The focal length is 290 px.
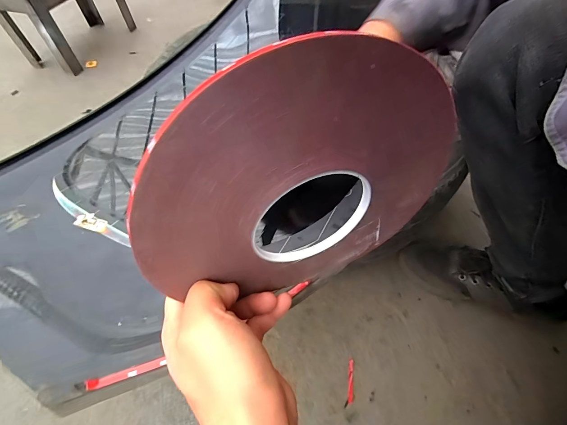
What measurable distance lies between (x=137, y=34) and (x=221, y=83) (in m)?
1.184

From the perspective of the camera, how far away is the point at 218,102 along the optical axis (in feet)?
0.366

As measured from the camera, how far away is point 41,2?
733 millimetres

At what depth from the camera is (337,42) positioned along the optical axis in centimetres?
11.3

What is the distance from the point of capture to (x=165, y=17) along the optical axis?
105.7 cm

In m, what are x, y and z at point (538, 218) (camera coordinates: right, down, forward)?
(0.271, 0.006, 0.309)

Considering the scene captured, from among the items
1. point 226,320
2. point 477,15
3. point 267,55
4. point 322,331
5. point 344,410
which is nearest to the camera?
point 267,55

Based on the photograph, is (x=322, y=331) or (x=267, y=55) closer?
(x=267, y=55)

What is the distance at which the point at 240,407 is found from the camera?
0.459 feet

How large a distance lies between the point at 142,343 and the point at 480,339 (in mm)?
518

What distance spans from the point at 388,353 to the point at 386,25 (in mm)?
456

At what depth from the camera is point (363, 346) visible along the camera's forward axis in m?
0.473

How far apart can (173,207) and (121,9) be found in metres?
1.275

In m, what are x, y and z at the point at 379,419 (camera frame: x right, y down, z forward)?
(0.138, 0.300, 0.421)

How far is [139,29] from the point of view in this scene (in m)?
1.046

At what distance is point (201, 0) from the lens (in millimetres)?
1126

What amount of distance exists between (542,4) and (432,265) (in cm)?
38.6

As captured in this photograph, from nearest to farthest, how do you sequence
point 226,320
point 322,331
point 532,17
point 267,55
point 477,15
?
point 267,55 < point 226,320 < point 532,17 < point 477,15 < point 322,331

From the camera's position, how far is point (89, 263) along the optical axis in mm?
277

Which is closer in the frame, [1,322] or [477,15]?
[1,322]

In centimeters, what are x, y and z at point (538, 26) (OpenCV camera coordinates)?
(19.3, -14.1, 22.1)

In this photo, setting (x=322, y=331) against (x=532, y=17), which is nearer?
(x=532, y=17)

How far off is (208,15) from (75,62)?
0.547 meters
